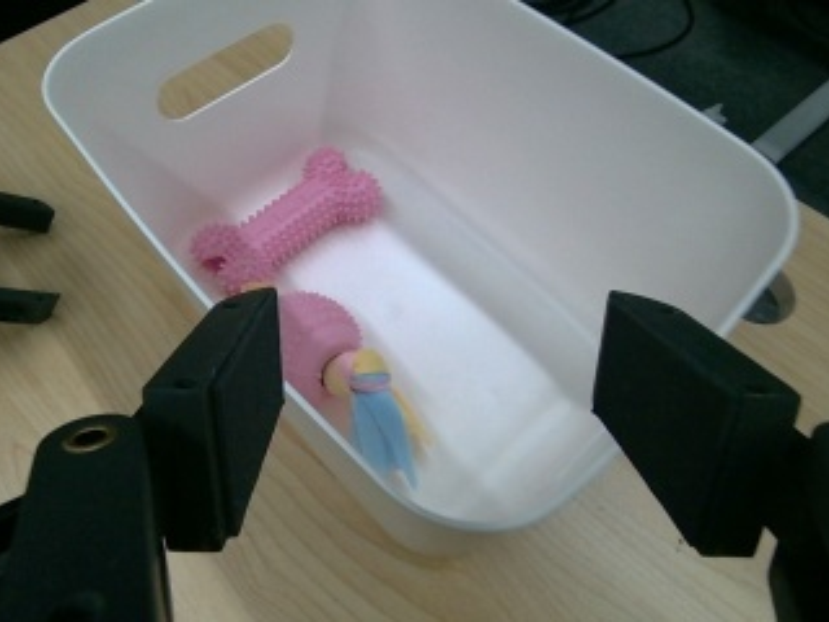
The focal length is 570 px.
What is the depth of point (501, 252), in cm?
34.4
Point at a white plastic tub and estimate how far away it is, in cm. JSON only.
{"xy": [571, 190], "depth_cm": 28.3}
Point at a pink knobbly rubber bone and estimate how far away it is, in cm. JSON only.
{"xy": [242, 252], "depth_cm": 32.1}
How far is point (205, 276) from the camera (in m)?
0.326
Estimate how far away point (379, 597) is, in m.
0.265
